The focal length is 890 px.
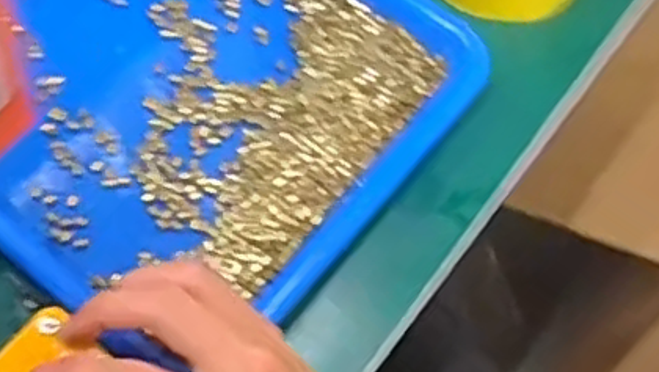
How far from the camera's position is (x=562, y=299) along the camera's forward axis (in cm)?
111.3

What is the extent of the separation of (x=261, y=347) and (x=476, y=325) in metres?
0.815

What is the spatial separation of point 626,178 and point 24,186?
0.867m

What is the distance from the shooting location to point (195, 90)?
1.598 ft

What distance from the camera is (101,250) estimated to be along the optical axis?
1.464ft

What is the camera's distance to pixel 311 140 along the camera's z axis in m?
0.480

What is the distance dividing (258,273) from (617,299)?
0.704m

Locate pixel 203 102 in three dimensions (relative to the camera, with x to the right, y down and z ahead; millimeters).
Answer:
(-69, -45, 484)

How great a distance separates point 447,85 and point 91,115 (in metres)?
0.191

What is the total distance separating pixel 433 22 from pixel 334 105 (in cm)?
7.1

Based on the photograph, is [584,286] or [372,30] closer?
[372,30]

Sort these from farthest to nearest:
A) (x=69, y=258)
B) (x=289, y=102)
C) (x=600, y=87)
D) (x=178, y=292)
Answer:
1. (x=600, y=87)
2. (x=289, y=102)
3. (x=69, y=258)
4. (x=178, y=292)

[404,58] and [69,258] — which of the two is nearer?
[69,258]

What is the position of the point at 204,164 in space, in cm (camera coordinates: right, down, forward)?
(-6.6, -1.1, 46.9)

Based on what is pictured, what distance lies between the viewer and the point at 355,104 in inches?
19.43

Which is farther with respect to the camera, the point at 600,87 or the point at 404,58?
the point at 600,87

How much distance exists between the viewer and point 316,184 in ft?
1.541

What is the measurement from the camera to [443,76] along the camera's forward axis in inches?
19.60

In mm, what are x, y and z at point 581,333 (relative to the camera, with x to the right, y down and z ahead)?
(283, 167, 1109)

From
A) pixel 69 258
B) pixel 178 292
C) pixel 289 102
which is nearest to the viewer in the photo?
pixel 178 292

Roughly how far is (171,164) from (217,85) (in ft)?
0.177

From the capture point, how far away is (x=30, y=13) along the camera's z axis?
1.605 feet

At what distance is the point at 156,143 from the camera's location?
0.471m
